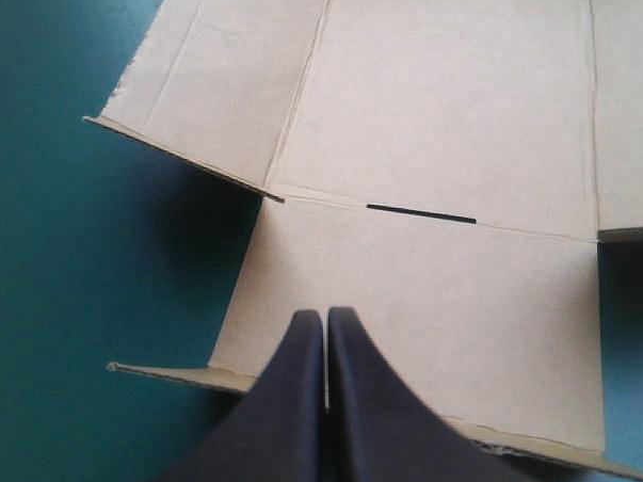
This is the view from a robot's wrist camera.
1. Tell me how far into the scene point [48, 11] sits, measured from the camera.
I'd estimate 39.0 centimetres.
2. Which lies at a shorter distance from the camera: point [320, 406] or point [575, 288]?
point [320, 406]
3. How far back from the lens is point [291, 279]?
Approximately 27.4 centimetres.
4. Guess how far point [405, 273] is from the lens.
About 27.0 centimetres from the camera.
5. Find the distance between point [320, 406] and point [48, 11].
Just about 41.3 centimetres.
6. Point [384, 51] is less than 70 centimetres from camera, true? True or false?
True.
